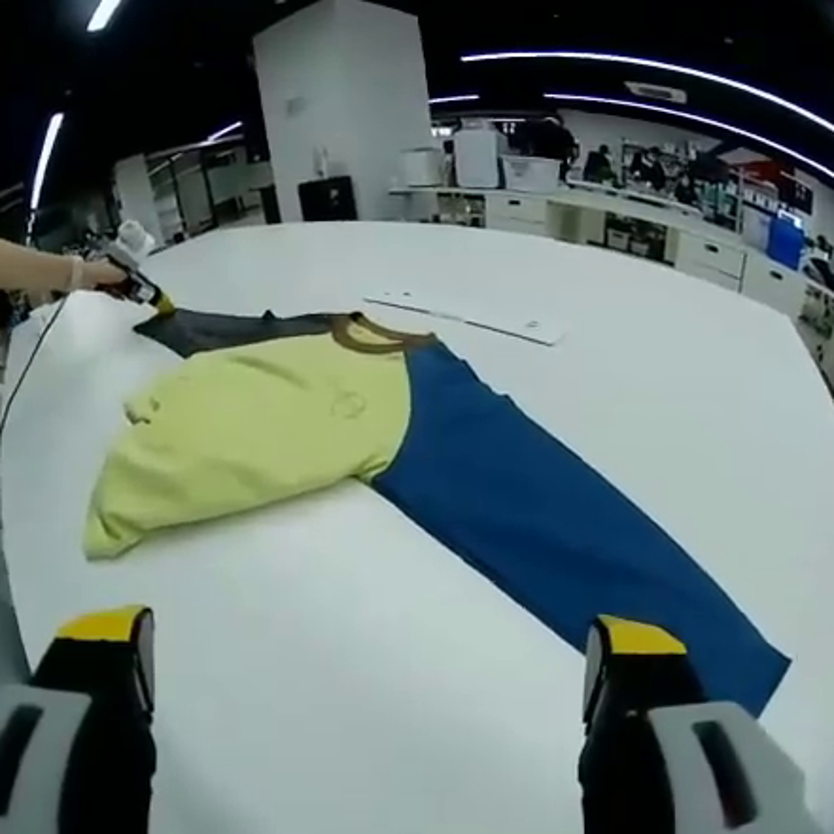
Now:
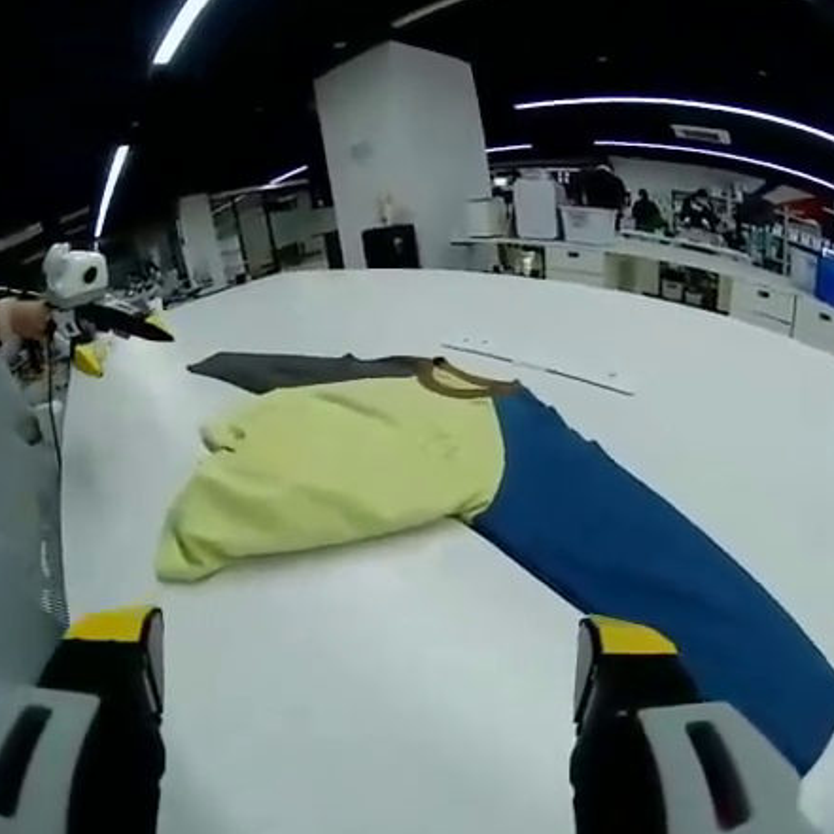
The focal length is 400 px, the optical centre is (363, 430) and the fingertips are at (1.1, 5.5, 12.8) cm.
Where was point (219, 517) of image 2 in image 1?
[133, 492]
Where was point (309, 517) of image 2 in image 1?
[215, 486]
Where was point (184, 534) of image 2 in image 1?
[103, 511]
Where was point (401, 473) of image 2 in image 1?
[306, 436]
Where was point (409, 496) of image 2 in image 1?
[311, 459]
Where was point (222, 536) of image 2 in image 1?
[135, 510]
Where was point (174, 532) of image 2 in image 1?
[97, 509]
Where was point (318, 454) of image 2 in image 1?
[230, 420]
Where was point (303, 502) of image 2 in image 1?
[210, 471]
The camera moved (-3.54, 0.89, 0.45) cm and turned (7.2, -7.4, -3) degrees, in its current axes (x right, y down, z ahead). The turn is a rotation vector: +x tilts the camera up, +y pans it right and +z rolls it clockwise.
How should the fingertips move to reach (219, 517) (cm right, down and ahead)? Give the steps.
In image 1: (133, 492)
Lens distortion: too large to triangulate
Depth ≈ 26.1 cm
Right of the camera ≈ -10.0 cm
Down from the camera ≈ 6.0 cm
Offset = (right, down, depth) − fingertips = (-10.0, 6.0, 26.1) − (1.1, 5.5, 12.8) = (-11.1, 0.5, 13.3) cm
Would the fingertips close on that exact spot? no
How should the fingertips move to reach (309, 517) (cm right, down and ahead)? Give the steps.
In image 1: (215, 486)
Lens distortion: too large to triangulate
Depth ≈ 26.2 cm
Right of the camera = (x − centre x) × depth ÷ focal length = (309 − 363) × 26.2 ÷ 400 = -3.5 cm
Down from the camera = (y − centre y) × depth ÷ focal length = (517 − 430) × 26.2 ÷ 400 = 5.7 cm
Offset = (right, down, depth) − fingertips = (-3.5, 5.7, 26.2) − (1.1, 5.5, 12.8) = (-4.6, 0.2, 13.4) cm
Would the fingertips close on that exact spot? no
